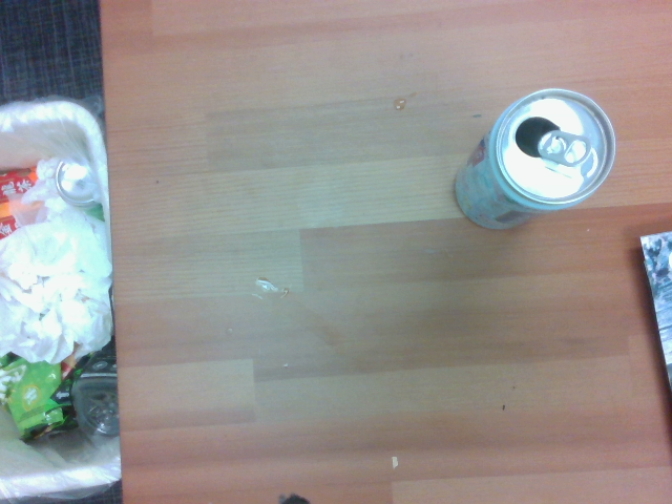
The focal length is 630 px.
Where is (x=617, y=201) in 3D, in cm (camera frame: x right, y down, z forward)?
(17.9, -2.9, 40.9)

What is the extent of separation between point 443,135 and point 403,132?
0.03 metres

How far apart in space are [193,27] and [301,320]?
20.6cm

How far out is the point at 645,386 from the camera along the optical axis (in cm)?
40.6

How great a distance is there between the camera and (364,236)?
16.31 inches

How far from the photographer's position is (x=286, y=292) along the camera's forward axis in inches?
16.34

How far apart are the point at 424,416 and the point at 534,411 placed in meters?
0.07

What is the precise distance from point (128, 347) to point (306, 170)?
164mm

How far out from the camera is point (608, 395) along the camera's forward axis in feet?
1.33

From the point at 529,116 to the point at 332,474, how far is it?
251 millimetres

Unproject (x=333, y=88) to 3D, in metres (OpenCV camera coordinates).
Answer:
(-0.003, -0.103, 0.418)

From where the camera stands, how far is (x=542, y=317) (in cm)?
40.9

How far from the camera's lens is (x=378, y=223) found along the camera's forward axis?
414mm

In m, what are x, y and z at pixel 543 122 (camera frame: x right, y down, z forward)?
(0.102, -0.061, 0.316)

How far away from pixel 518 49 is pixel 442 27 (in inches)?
2.00

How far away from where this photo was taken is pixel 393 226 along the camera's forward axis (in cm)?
41.4

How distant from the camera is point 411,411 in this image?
41.1 cm

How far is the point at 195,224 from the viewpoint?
0.42 metres
